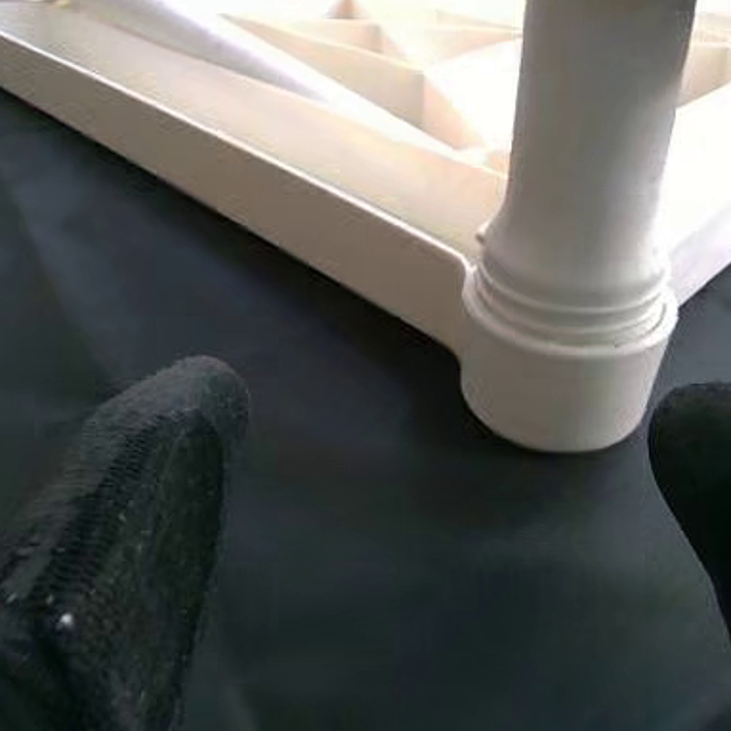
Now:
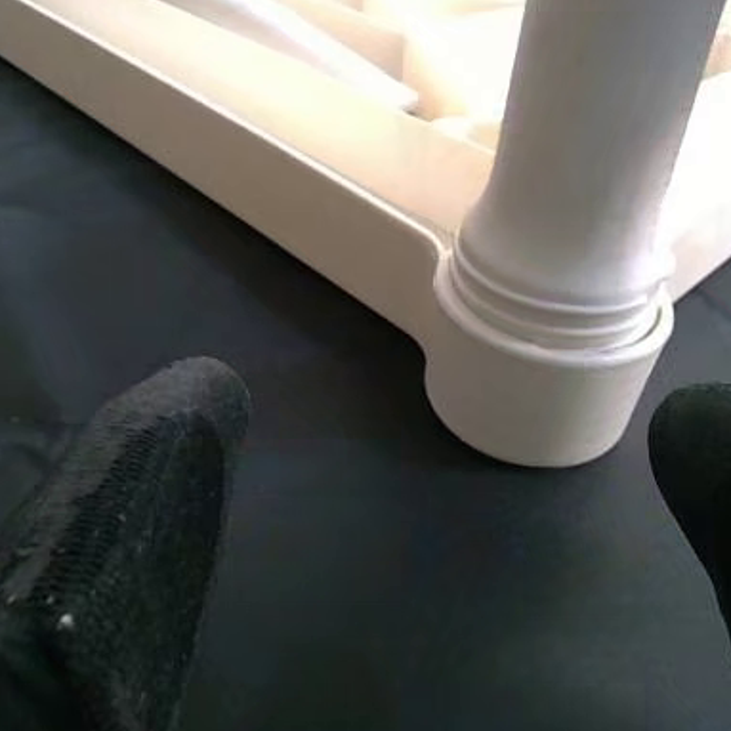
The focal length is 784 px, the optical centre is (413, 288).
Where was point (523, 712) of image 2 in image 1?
[560, 661]
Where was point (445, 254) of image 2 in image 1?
[471, 270]
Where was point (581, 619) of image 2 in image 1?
[607, 582]
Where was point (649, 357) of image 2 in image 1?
[659, 346]
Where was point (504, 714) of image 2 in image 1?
[543, 663]
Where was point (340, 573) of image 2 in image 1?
[391, 551]
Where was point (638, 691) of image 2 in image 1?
[661, 640]
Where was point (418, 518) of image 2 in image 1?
[458, 502]
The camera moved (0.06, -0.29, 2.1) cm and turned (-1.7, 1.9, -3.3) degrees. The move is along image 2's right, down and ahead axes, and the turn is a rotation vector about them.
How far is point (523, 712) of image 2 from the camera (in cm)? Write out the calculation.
In image 1: (560, 661)
Lens distortion: small
Corrected for the turn = (560, 661) rotated by (1.7, -1.9, 3.3) degrees = (511, 638)
Shift in y = 638 - 712 = -74 px
Pixels from centre = 638 - 288 = 350 px
Depth = (focal length * move down - pixels from centre * move ahead) / shift = (784 * (-0.29) - 350 * 2.1) / (-74) = (-227.36 - 735) / (-74) = -962.36 / (-74) = 13.0 cm
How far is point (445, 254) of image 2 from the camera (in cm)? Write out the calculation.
In image 1: (471, 270)
Lens distortion: small
Corrected for the turn = (471, 270) rotated by (1.7, -1.9, 3.3) degrees = (447, 249)
Shift in y = 249 - 254 = -5 px, too small to triangulate
Depth by eye ~ 17.0 cm
